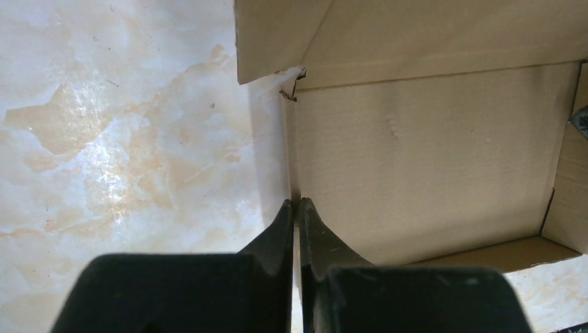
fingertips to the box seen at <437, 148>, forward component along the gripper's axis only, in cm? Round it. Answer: Approximately 5 centimetres.
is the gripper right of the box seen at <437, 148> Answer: no
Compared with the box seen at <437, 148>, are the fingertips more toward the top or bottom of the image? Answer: Bottom.
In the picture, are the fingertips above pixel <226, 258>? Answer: Yes.
